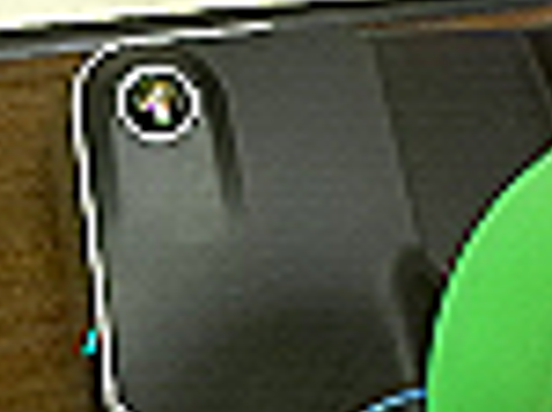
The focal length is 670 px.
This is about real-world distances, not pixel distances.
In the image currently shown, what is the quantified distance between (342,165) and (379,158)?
0.029 metres

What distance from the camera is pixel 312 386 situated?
1.422ft

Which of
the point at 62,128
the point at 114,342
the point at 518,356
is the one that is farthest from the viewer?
the point at 62,128

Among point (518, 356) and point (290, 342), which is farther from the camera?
point (290, 342)

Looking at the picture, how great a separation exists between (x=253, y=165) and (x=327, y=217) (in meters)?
0.064

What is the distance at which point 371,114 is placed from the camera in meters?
0.502

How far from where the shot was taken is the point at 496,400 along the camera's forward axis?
0.148 m

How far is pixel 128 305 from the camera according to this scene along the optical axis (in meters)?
0.435

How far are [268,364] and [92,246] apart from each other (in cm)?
13.6

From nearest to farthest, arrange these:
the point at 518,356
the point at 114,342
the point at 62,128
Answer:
the point at 518,356
the point at 114,342
the point at 62,128

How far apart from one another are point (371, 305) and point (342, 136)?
12.7 centimetres

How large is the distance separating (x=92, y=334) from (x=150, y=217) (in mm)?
86

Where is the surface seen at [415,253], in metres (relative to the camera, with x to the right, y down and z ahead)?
(0.101, 0.034, 0.474)

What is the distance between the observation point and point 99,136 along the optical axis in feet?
1.520

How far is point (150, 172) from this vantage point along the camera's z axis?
0.463 metres

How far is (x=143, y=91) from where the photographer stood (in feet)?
1.515

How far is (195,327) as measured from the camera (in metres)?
0.437

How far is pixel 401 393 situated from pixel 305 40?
0.881 feet

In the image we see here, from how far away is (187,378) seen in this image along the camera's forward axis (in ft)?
1.396

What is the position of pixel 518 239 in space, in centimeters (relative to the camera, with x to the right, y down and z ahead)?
(5.8, 0.8, 15.6)

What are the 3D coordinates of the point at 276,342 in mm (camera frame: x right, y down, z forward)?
(1, 89, 441)
